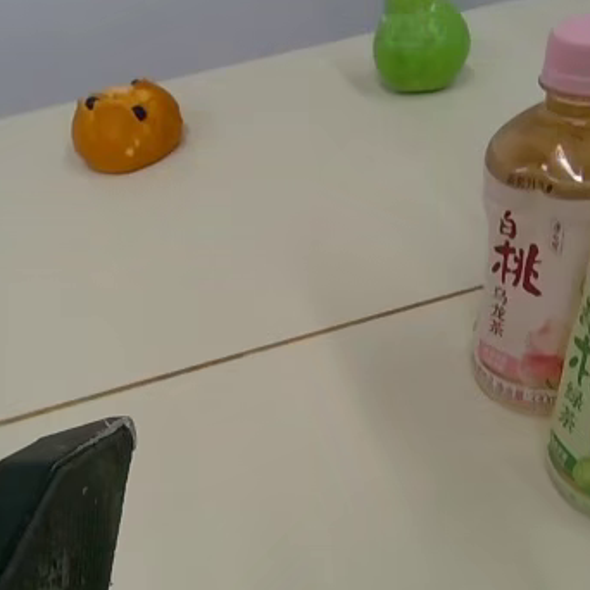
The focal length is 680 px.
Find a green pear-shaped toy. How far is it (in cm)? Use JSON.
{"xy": [421, 40], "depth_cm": 50.9}
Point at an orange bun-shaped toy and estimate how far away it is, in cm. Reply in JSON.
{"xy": [126, 126], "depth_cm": 48.6}
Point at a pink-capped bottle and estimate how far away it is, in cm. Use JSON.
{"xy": [575, 149], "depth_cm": 22.2}
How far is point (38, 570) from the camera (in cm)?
6.6
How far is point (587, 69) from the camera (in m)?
0.208
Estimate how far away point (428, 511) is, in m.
0.271
